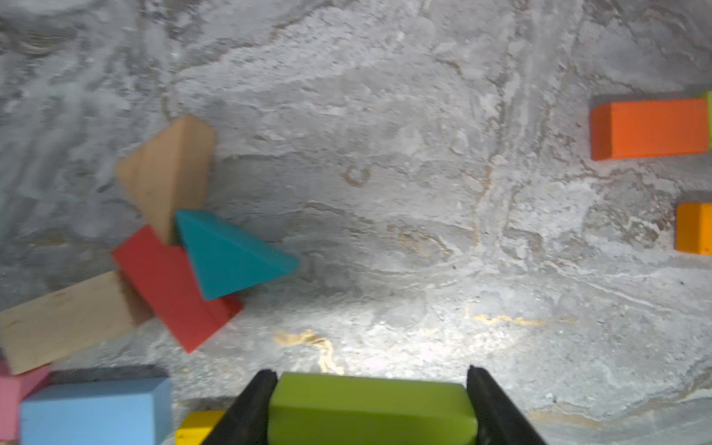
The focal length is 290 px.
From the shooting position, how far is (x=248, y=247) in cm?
14.0

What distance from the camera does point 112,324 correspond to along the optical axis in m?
0.151

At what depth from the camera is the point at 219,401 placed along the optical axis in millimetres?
166

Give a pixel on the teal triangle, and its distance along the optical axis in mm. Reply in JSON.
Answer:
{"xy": [229, 255], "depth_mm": 138}

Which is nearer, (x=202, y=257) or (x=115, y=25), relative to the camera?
(x=202, y=257)

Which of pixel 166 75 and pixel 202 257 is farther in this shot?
pixel 166 75

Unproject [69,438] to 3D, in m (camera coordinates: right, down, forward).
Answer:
(-0.139, 0.099, 0.151)

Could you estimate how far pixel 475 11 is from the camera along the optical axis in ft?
0.539

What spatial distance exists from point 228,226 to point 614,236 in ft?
0.734

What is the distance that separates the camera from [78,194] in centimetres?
16.3

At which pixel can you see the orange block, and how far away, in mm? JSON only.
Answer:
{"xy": [649, 128], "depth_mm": 151}

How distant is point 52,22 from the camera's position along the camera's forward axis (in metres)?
0.161

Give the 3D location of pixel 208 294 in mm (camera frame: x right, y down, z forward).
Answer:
(-67, 31, 139)

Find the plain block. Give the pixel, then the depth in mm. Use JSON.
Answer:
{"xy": [66, 320], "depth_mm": 150}

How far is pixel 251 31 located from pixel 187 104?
1.99 inches

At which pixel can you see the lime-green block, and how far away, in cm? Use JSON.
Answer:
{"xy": [368, 430], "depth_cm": 7.5}

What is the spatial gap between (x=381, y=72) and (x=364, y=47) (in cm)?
1.6

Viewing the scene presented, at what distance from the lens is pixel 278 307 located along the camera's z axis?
0.545 ft

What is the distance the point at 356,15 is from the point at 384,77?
3.6 cm

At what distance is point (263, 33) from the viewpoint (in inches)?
6.41
